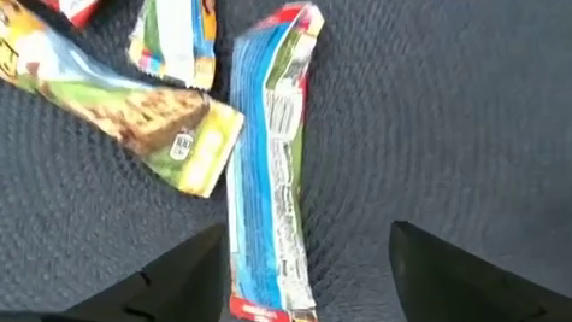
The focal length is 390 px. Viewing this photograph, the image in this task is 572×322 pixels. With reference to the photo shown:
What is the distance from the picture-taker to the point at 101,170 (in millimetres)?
173

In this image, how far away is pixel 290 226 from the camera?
154mm

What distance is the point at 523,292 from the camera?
0.217ft

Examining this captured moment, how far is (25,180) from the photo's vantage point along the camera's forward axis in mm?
172

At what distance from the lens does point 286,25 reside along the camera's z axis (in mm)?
152

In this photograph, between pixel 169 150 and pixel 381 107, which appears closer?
pixel 169 150

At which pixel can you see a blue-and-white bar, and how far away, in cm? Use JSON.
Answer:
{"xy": [267, 170], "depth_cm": 15.0}

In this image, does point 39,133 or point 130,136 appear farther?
point 39,133

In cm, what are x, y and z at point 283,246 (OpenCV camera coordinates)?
(-0.1, 3.3, 15.1)

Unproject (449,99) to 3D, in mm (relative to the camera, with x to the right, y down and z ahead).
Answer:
(74, -28, 180)

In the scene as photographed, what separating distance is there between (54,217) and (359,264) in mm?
140

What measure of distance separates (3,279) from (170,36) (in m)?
0.133

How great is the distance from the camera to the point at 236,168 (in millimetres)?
157

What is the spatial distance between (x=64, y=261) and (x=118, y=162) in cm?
5.2

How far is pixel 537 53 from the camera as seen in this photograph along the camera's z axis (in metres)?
0.181

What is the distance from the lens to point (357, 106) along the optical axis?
0.178m

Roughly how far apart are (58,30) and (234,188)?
0.350ft
